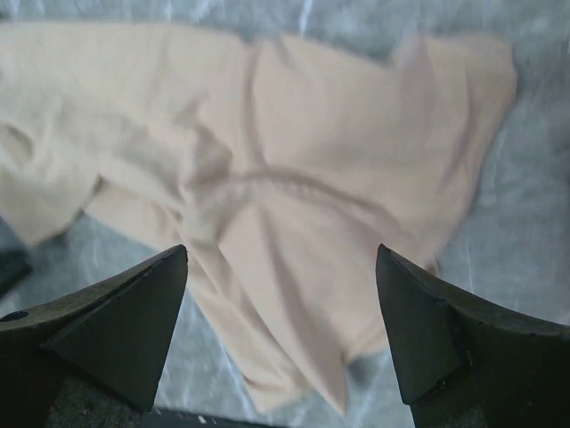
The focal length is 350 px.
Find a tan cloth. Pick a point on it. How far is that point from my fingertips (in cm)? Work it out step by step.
Where the fingertips would meet: at (279, 255), depth ≈ 14.9 cm
Tan cloth: at (283, 155), depth ≈ 25.5 cm
Forward = object depth − fingertip depth = 25.5 − 14.9 = 10.6 cm
Right of the fingertips ≈ -0.1 cm
Down from the fingertips ≈ -6.0 cm
Distance = √(forward² + right² + down²) = √(10.6² + (-0.1)² + (-6.0)²) = 12.2 cm
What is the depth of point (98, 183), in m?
0.314
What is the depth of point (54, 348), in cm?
6.8
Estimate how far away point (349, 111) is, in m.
0.234
